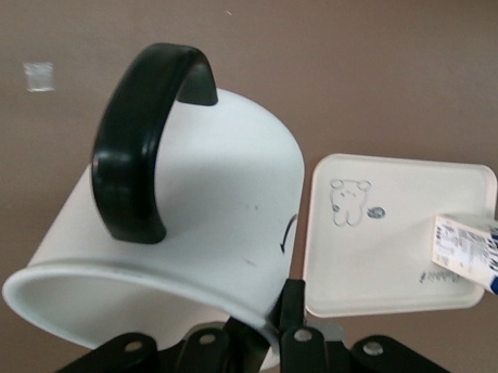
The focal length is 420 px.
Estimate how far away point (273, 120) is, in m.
0.167
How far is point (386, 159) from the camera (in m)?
0.592
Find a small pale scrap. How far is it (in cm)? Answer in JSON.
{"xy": [39, 73], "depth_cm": 44.3}
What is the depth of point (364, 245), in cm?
58.7
